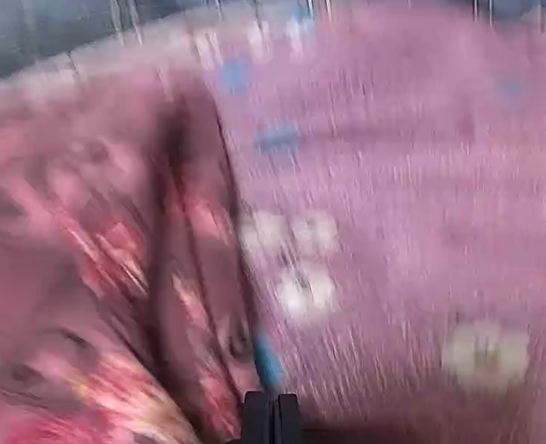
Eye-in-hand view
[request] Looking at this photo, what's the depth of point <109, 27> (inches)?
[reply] 12.9
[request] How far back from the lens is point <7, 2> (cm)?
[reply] 30.5
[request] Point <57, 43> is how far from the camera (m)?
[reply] 0.325
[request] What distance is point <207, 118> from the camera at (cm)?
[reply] 21.6
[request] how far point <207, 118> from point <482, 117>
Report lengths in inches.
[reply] 5.1
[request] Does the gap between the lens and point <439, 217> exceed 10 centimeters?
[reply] Yep
